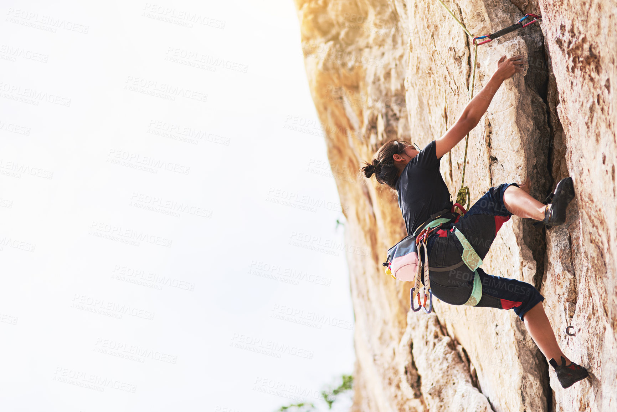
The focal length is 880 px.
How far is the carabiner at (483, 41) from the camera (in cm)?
776.0
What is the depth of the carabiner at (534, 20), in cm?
736.7
